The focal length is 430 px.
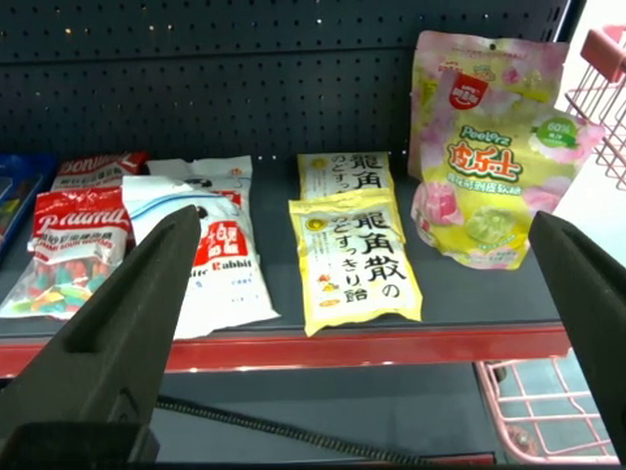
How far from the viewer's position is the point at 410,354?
0.44 metres

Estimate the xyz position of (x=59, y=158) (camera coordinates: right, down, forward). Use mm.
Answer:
(-346, -104, 608)

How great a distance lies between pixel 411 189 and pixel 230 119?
255mm

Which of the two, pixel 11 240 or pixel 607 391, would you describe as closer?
pixel 607 391

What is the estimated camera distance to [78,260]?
47.1cm

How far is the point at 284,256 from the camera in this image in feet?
1.62

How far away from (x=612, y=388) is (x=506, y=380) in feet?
2.46

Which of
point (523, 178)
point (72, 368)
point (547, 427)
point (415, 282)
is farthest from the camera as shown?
point (547, 427)

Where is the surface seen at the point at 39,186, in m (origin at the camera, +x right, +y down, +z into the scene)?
(-0.356, -0.064, 0.580)

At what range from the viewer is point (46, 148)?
1.961 feet

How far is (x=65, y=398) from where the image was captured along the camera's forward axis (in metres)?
0.07

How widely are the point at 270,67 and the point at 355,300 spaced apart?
298 millimetres

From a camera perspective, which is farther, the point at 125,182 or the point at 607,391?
the point at 125,182

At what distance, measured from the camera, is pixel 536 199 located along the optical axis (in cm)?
40.5

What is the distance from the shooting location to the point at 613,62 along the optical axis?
1.294 ft

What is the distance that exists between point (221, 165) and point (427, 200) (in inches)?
10.73

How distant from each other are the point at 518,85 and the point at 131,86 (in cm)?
45.5

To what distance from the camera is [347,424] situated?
2.257 ft

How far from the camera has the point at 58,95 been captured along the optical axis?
0.55m

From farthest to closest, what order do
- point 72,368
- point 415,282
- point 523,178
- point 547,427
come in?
point 547,427 → point 415,282 → point 523,178 → point 72,368

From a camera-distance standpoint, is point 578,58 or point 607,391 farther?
point 578,58

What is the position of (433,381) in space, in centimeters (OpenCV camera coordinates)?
(20.8, 25.1, 71.9)

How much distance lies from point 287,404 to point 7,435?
2.293 ft
